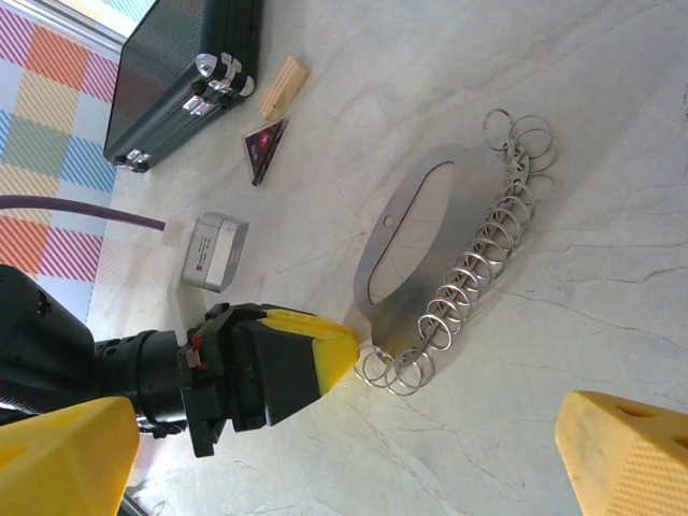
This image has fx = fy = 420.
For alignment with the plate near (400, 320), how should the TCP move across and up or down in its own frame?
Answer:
right: 0.036m, then down: 0.080m
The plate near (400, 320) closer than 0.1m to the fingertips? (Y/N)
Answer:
N
